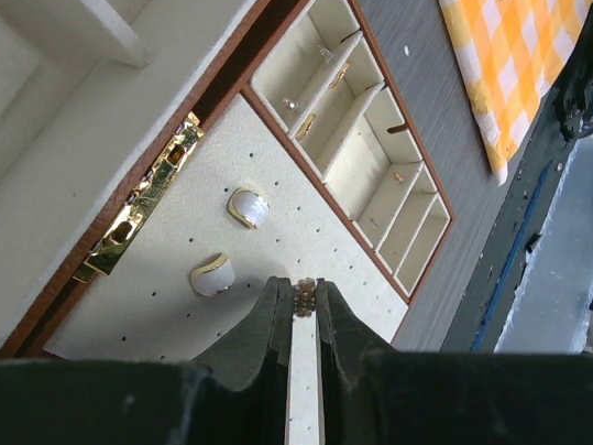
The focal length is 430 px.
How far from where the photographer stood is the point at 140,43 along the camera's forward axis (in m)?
0.09

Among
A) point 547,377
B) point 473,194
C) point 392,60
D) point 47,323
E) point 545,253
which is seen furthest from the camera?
point 545,253

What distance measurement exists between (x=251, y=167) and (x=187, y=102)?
2.28 inches

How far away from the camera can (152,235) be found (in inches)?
4.75

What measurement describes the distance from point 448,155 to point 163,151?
23.4 centimetres

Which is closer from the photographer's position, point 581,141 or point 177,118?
point 177,118

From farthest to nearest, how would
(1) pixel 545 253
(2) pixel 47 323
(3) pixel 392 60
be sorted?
(1) pixel 545 253
(3) pixel 392 60
(2) pixel 47 323

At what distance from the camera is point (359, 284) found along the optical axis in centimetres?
19.3

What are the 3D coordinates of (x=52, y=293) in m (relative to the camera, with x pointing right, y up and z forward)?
(-0.040, -0.012, 0.071)

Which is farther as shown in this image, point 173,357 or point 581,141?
point 581,141

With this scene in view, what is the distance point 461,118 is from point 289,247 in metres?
0.18

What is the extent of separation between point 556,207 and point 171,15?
0.49 m

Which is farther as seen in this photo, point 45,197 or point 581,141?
point 581,141

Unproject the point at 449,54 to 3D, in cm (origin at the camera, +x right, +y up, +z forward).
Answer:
(9.2, 10.1, 25.8)

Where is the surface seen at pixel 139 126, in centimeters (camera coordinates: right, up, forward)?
(-2.7, 1.7, 7.6)

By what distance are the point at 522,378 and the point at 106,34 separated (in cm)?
9.1

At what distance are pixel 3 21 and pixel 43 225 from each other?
0.193 ft

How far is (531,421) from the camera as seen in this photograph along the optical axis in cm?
3.0

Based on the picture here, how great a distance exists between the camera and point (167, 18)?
102 millimetres

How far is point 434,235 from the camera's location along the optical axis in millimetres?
241

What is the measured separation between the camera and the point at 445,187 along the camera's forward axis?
284 millimetres

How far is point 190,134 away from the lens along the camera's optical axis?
0.09 meters

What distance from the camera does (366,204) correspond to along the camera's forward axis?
0.22m
